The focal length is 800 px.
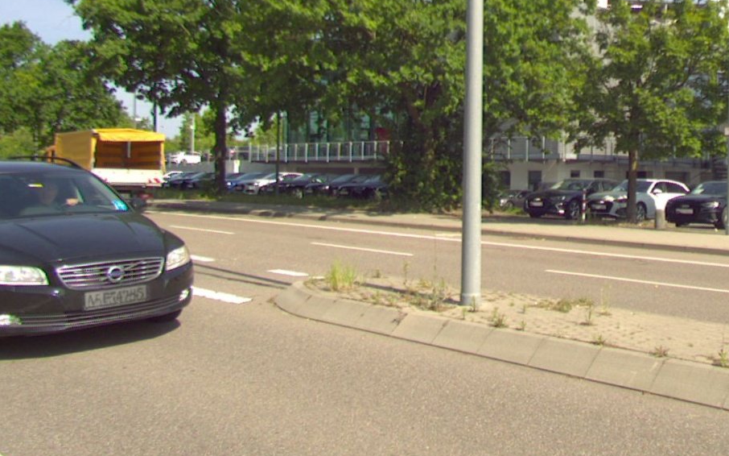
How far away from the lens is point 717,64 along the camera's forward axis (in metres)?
18.9

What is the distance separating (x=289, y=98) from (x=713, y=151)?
1447 cm

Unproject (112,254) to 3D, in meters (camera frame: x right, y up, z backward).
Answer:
(-2.09, -0.20, -7.42)

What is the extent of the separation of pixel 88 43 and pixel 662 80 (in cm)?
2550

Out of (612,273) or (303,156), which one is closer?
(612,273)

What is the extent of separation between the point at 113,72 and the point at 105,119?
2192 centimetres

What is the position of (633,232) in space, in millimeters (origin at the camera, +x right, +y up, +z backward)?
(6472, -146, -18707)

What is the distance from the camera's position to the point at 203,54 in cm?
3409

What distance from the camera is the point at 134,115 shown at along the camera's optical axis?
163ft

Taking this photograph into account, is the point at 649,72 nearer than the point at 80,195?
No

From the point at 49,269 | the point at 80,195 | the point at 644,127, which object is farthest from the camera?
the point at 644,127

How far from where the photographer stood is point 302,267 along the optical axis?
39.5 feet

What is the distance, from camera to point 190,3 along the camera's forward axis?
31658 mm

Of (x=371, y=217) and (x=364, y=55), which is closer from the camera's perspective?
(x=371, y=217)

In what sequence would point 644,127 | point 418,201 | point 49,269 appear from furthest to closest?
point 418,201 → point 644,127 → point 49,269

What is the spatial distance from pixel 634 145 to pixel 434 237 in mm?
5431

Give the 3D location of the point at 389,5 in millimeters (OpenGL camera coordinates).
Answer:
(773, 6654, -24556)

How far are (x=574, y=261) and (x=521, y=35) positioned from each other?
13.5 meters

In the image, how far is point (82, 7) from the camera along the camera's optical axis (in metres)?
31.9

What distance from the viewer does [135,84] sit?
37.4 meters

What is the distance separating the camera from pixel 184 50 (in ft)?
106

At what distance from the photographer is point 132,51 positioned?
3408 centimetres

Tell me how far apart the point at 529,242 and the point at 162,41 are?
19756mm
